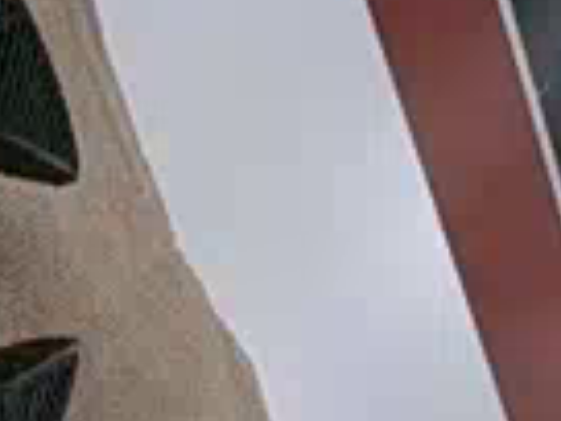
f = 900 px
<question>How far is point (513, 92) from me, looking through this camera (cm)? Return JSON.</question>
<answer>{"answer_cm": 288.2}</answer>
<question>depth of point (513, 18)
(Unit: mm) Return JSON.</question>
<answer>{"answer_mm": 2995}</answer>
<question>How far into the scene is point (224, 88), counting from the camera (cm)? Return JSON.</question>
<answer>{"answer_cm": 37.5}</answer>
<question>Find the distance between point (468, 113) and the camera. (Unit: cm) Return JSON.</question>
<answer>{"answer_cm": 256.1}</answer>
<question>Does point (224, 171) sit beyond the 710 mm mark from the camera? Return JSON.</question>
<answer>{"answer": false}</answer>
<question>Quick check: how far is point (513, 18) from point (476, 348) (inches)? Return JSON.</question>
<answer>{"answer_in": 105.6}</answer>
